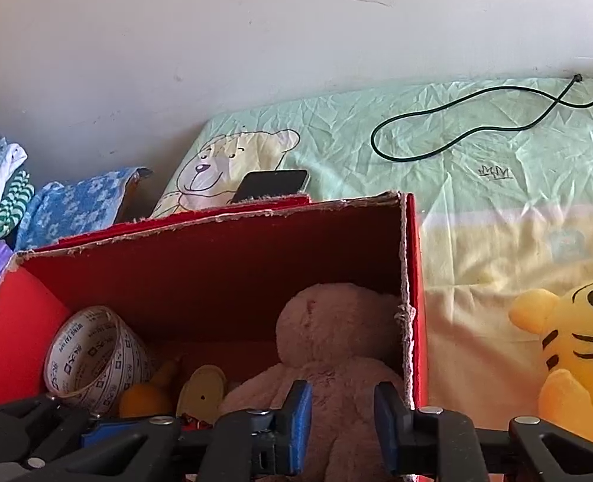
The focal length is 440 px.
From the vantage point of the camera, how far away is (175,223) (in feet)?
0.81

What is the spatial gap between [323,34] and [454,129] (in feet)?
0.69

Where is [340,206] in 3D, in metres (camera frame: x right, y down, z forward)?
(0.021, -0.017, 0.217)

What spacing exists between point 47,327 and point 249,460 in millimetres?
309

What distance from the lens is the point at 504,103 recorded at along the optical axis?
462 mm

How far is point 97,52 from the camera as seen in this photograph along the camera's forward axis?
0.58 m

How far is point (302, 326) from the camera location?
0.21 meters

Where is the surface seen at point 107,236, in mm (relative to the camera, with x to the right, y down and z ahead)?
(-121, -5, 265)

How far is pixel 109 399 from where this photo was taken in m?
0.28

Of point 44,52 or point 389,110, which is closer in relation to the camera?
point 389,110

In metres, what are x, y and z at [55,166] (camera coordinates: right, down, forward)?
(-0.473, -0.153, 0.767)

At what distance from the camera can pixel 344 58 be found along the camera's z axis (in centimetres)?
53.9

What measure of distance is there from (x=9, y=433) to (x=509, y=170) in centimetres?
42.7

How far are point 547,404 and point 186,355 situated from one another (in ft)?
0.86

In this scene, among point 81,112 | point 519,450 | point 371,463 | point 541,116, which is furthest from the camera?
point 81,112

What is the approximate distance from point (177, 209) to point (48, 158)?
460mm

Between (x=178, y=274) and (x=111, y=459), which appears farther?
(x=178, y=274)

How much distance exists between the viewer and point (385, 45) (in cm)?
51.5

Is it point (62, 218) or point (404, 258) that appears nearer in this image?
point (404, 258)

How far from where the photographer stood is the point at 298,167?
0.47m

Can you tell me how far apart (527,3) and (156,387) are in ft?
1.83

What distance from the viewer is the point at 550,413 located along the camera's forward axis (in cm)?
16.9

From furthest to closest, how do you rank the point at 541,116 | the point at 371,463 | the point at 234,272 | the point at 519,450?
the point at 541,116, the point at 234,272, the point at 371,463, the point at 519,450
